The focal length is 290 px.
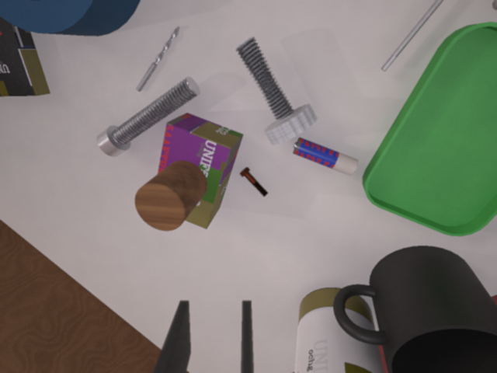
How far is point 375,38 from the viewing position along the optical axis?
0.195m

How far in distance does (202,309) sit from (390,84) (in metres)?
0.311

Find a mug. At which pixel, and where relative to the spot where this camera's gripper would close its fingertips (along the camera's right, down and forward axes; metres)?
[423, 305], offset (0.135, 0.035, 0.101)

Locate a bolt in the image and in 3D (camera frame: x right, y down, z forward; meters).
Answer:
(275, 97), at (0.019, -0.063, 0.202)

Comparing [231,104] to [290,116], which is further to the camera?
[231,104]

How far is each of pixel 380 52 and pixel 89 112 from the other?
0.823ft

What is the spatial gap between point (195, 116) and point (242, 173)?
6.3 centimetres

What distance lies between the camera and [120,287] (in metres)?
0.367

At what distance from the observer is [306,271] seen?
292 millimetres

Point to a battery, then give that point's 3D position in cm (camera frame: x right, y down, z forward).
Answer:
[325,156], at (6.0, -2.3, 22.3)

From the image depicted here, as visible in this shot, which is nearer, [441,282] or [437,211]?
[441,282]

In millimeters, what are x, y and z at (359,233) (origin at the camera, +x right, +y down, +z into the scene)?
(101, 43, 261)

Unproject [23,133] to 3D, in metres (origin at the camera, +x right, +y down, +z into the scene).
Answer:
(-0.231, -0.055, 0.294)

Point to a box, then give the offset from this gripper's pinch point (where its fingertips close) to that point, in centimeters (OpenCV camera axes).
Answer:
[205, 154], offset (-2.1, -7.3, 11.6)

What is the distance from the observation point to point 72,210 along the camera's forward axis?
12.87 inches

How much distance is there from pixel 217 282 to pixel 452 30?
0.993 ft

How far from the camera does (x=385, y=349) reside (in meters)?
0.215

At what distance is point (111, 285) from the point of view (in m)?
0.369

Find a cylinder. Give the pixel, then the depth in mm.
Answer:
[171,195], 184 mm

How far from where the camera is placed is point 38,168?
31.0 cm

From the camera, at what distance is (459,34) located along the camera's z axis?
0.569ft

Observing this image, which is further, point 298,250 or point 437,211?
point 298,250
